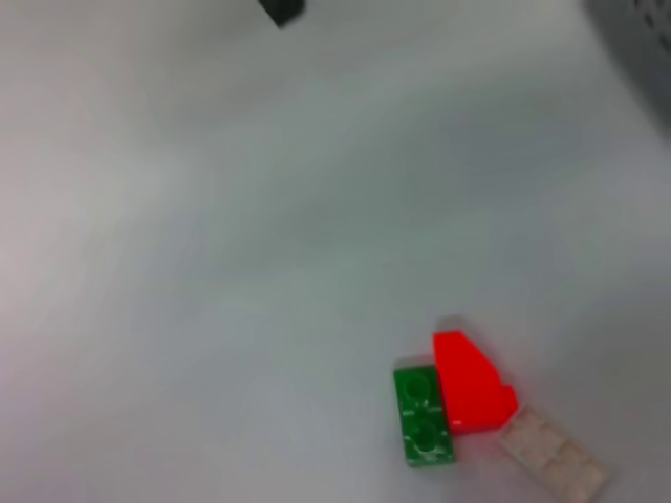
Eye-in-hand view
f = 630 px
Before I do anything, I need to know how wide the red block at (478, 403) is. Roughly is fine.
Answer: 0.02 m
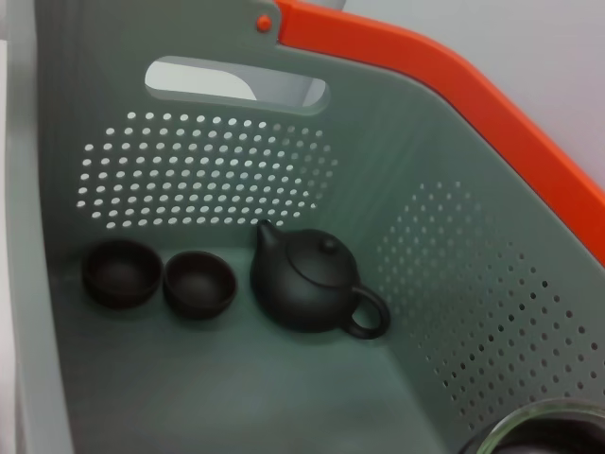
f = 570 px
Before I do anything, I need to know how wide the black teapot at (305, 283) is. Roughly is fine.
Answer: 0.08 m
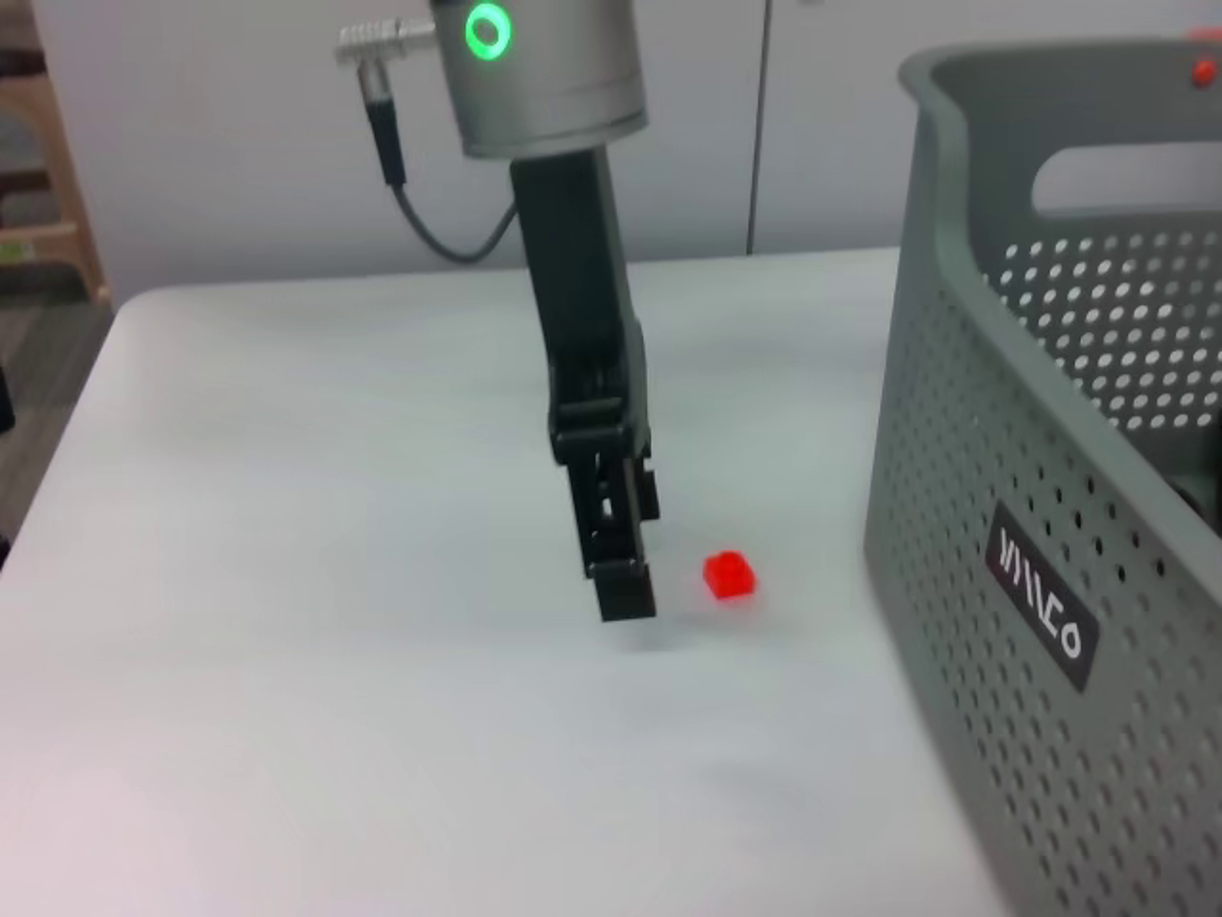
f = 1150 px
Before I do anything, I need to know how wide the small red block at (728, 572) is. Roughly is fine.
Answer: 0.02 m
